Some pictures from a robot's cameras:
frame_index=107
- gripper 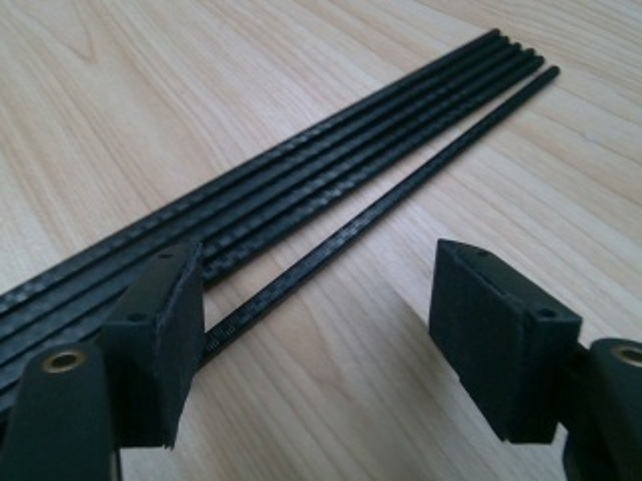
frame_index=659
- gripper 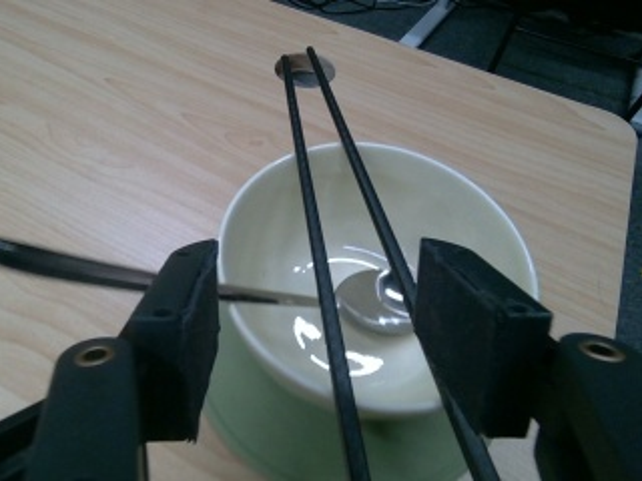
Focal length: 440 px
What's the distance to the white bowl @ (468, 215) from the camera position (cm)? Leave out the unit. 19.9
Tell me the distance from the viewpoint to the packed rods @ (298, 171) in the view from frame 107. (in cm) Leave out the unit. 13.1
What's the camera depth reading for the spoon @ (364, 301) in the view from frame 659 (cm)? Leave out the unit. 20.1
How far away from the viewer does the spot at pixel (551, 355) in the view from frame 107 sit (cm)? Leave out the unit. 6.8
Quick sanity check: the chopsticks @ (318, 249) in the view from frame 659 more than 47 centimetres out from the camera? No
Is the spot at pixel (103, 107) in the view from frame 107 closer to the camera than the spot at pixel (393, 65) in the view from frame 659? Yes
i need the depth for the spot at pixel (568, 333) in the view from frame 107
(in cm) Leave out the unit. 6.7
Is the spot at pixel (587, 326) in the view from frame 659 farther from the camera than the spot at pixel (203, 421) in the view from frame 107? Yes
